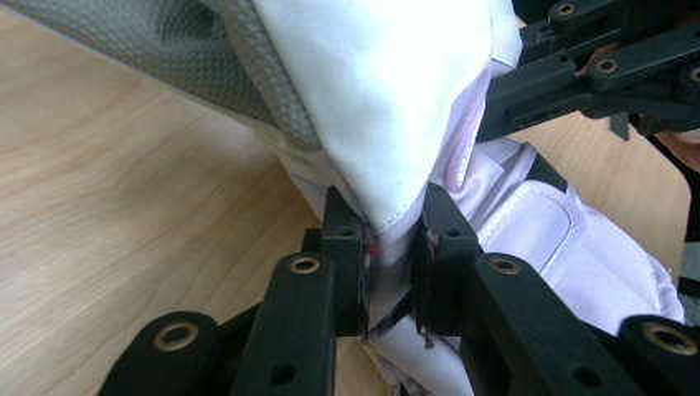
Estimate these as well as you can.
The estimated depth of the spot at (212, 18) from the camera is 7.6 centimeters.
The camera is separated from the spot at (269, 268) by 16.9 centimeters.
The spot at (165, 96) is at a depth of 18.5 centimeters.
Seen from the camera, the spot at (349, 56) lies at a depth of 6.8 centimeters.
